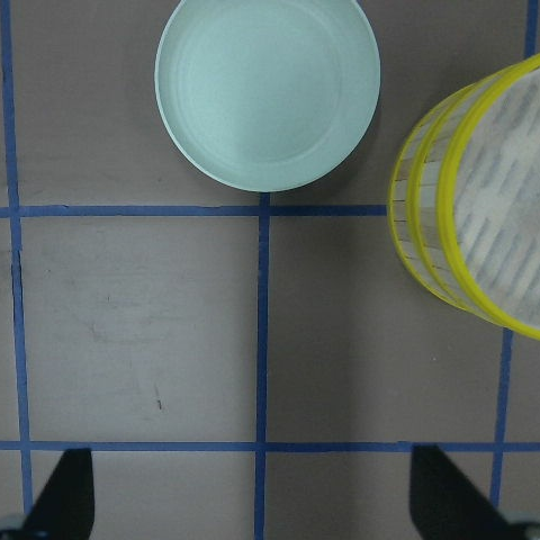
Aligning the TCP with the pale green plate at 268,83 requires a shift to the right.
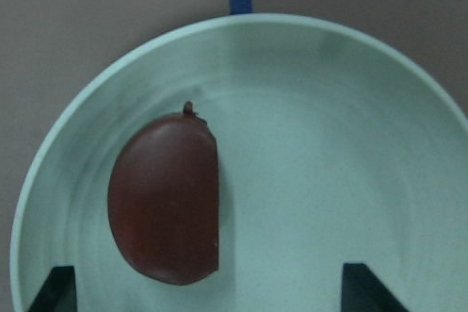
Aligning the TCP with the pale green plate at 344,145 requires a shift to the right.
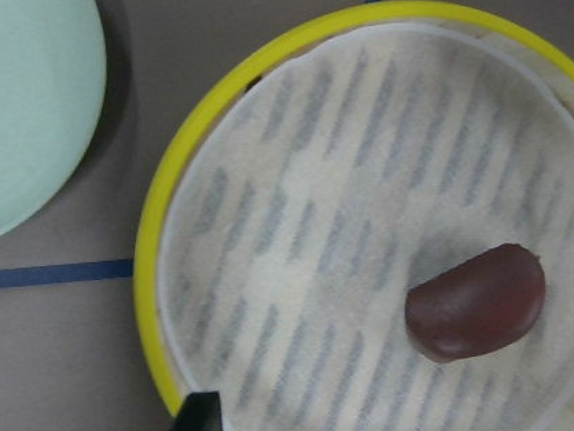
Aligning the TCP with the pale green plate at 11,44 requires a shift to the left.
